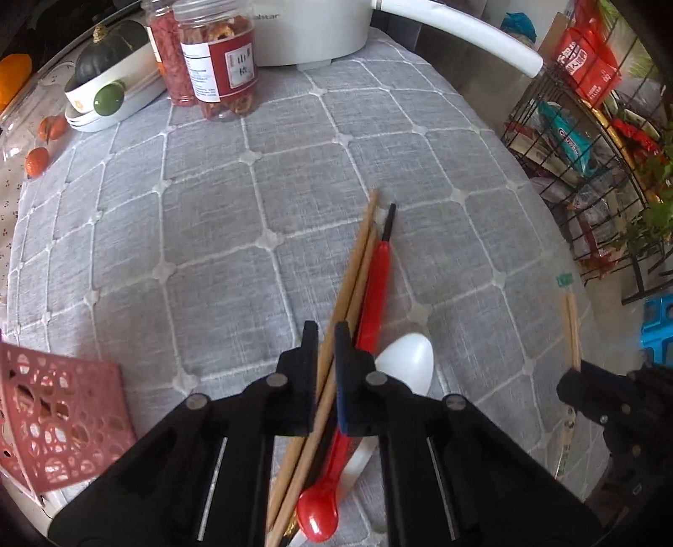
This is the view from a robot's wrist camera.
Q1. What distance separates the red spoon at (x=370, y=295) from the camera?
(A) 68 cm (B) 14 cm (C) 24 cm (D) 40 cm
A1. (B)

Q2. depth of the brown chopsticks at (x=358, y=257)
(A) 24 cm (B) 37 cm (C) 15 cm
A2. (C)

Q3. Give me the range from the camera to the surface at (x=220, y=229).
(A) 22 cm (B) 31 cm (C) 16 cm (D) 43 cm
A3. (C)

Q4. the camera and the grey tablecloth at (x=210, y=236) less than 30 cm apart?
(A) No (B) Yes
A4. (B)

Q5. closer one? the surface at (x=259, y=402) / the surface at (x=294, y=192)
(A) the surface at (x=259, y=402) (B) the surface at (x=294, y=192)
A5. (A)

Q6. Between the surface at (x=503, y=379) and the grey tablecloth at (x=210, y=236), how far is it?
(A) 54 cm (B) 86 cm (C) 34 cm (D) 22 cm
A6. (D)

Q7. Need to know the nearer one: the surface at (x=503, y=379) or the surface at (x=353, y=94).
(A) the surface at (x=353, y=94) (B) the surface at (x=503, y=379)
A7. (B)

